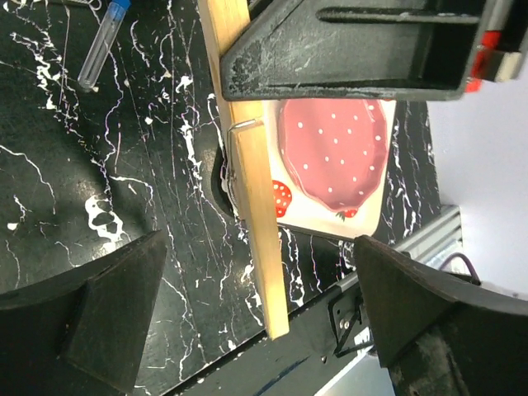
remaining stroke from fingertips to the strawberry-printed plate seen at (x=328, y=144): 24.3 cm
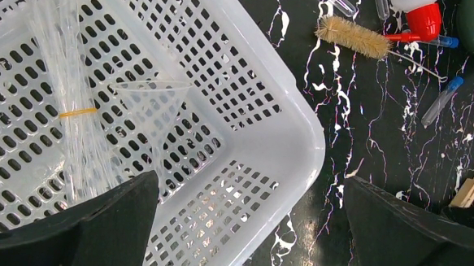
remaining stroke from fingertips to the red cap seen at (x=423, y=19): 25.5 cm
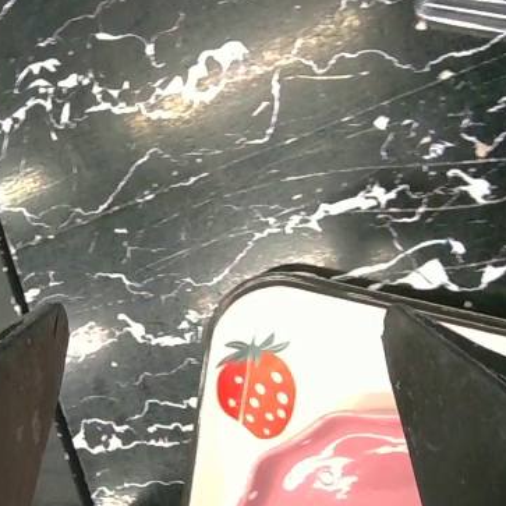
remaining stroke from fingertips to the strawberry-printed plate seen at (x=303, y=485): 0.7 cm
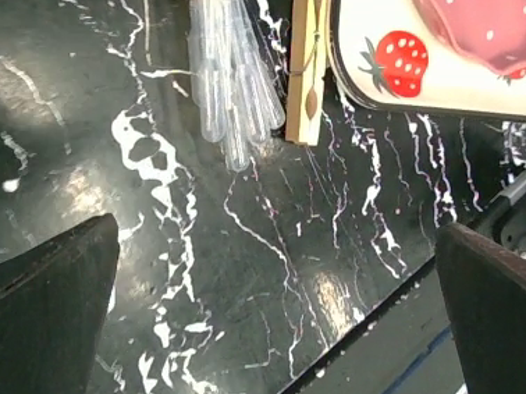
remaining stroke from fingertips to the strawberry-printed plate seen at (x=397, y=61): 20.2 cm
